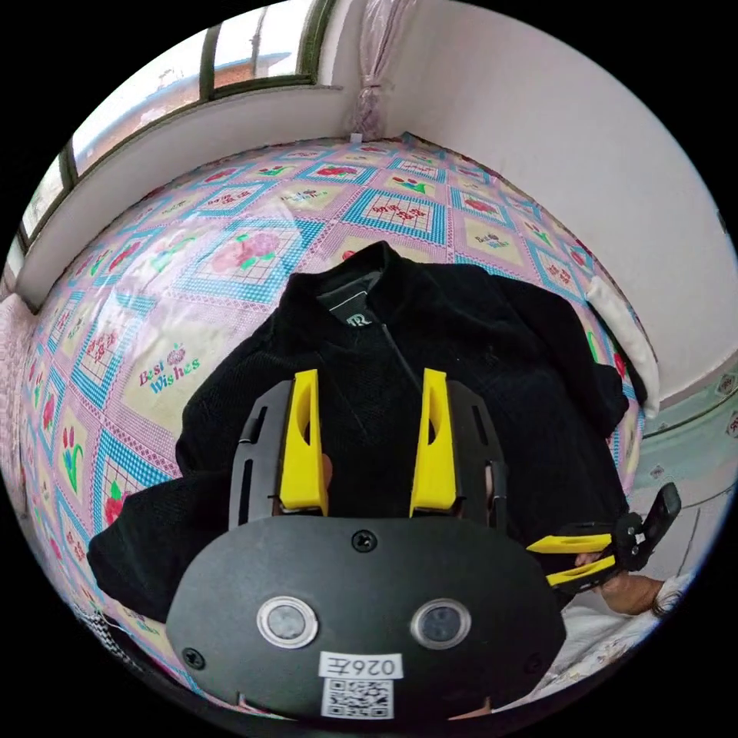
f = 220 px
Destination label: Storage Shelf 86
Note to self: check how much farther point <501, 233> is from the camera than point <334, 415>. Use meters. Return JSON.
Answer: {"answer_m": 0.237}
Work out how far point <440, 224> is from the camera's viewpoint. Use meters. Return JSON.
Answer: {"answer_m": 0.393}
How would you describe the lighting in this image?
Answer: The scene is brightly lit, with daylight entering through the window.
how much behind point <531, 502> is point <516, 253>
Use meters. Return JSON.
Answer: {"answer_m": 0.222}
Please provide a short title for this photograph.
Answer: Grippers Over a Garment on a Patterned Cover
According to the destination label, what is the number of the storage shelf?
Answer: 86
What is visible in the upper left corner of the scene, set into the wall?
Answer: A window
